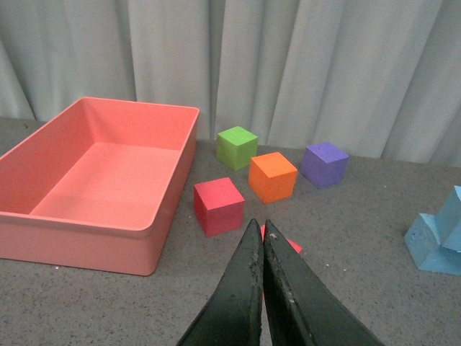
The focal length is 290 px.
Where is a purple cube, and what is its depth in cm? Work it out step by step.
Position in the image: (324, 163)
Opposite edges: (303, 159), (344, 171)
Size in the image = √((344 - 303)² + (171 - 159)²) = 43 px
Physical size ≈ 8.1 cm
Distance = focal length · physical size / size in the image = 290 · 8.1 / 43 = 54.6 cm
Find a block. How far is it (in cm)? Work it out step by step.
Position in the image: (218, 201)
Opposite edges: (214, 180), (224, 231)
Size in the image = √((224 - 214)² + (231 - 180)²) = 52 px
Physical size ≈ 8.0 cm
Distance = focal length · physical size / size in the image = 290 · 8.0 / 52 = 44.6 cm
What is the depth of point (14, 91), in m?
0.660
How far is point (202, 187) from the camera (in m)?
0.441
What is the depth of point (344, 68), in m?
0.566
